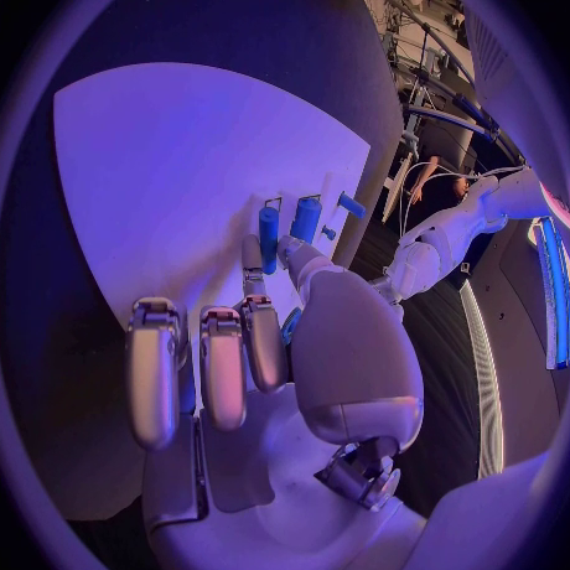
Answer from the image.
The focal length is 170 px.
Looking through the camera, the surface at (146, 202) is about 2.5 inches away.
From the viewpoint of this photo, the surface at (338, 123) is 6.1 inches away.
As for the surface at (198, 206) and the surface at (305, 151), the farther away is the surface at (305, 151).
